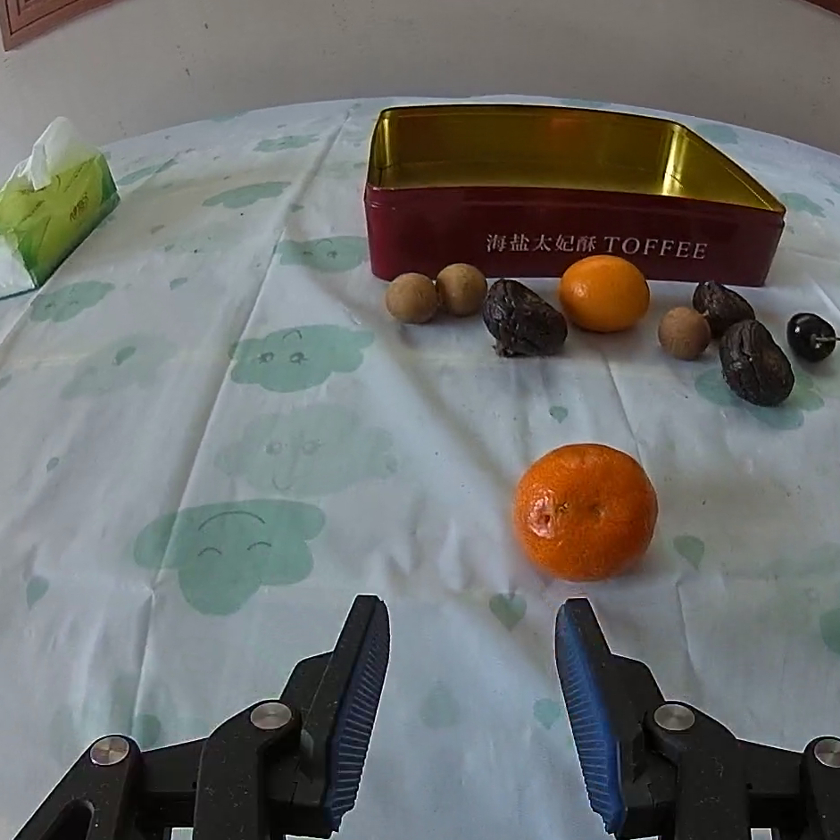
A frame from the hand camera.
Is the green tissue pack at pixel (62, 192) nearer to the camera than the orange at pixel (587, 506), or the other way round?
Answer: The orange.
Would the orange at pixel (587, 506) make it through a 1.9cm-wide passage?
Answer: Nope.
